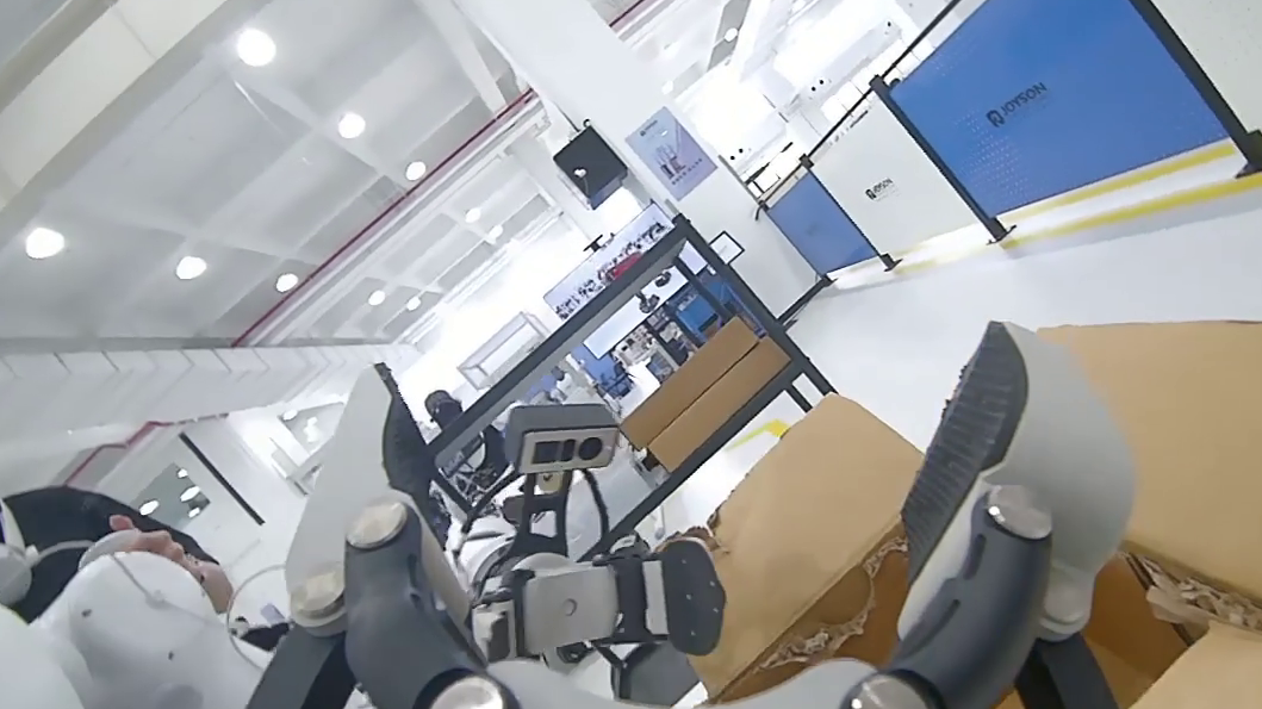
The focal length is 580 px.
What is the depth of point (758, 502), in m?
0.47
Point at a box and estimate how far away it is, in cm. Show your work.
Position in the image: (710, 362)
Edge pixels: (629, 439), (749, 325)
Size in pixels = √((749 − 629)² + (439 − 325)²) = 166 px
Physical size ≈ 29.2 cm
Distance = focal length × physical size / size in pixels = 580 × 29.2 / 166 = 102.0 cm
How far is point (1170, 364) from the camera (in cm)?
28.7
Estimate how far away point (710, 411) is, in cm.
101.9
